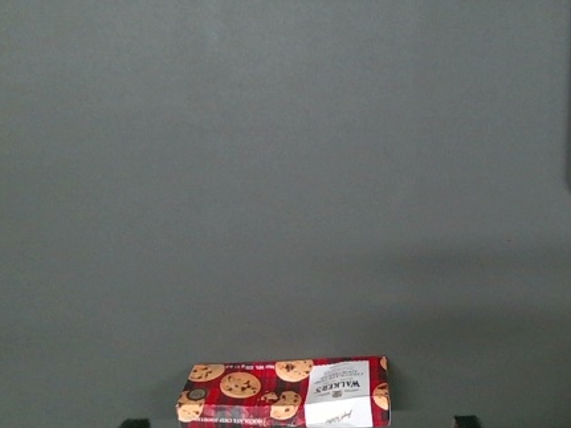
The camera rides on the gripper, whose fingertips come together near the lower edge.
Measured along the approach axis, the fingertips are short of the red cookie box located at x=286, y=392 by 40.2 cm.
The TCP must translate sideways to align with the red cookie box located at x=286, y=392, by 4.3 cm to the left.
